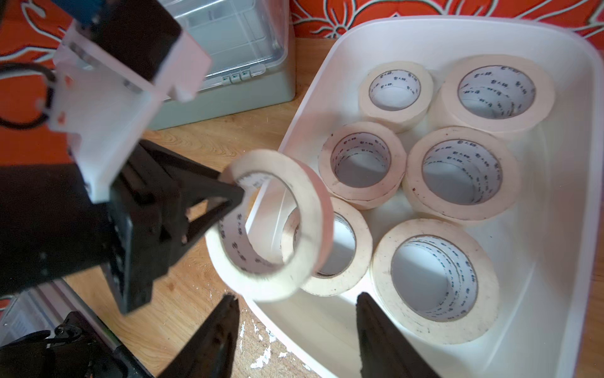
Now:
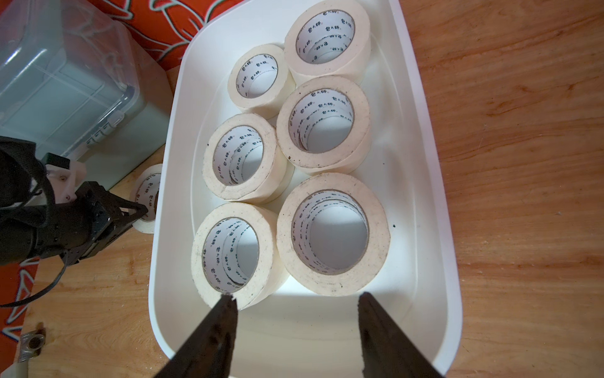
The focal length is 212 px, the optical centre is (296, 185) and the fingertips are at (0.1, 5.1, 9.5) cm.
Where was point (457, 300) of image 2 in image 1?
out of view
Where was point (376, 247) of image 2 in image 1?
[478, 317]
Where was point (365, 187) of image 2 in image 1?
[486, 258]
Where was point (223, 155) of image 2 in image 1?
[339, 150]
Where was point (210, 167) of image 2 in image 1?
[328, 157]
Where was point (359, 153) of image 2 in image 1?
[486, 221]
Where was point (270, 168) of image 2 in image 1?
[390, 188]
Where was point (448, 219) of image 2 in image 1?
[578, 339]
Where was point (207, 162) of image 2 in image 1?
[326, 150]
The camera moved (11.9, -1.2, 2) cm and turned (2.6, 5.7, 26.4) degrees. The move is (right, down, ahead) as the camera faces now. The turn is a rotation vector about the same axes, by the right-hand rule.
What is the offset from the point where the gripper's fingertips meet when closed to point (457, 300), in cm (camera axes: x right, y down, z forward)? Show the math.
In image 1: out of view, so can't triangulate
Depth ≈ 16.0 cm
Right of the camera ≈ 12.2 cm
Down from the camera ≈ 8.1 cm
Offset = (right, down, depth) - fingertips = (12.2, 8.1, 16.0) - (0.1, 5.1, 9.5) = (12.1, 3.0, 6.5) cm
Would the fingertips close on that exact spot? no
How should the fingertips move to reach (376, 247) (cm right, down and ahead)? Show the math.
In image 1: (478, 317)
Lens distortion: small
Corrected for the turn = (478, 317) rotated by (-2.6, -5.7, -26.4) degrees = (485, 233)
Parallax in x = 485 - 376 = 109 px
Pixels from centre = 485 - 296 = 189 px
Depth = (focal length · move right - pixels from centre · move ahead) / parallax = (212 · 11.9 - 189 · 2) / 109 = (2522.8 - 378) / 109 = 2144.8 / 109 = 19.7 cm
Right of the camera ≈ 7.4 cm
Down from the camera ≈ 5.3 cm
Offset = (right, down, depth) - fingertips = (7.4, 5.3, 19.7) - (0.1, 5.1, 9.5) = (7.3, 0.2, 10.2) cm
Would the fingertips close on that exact spot? no
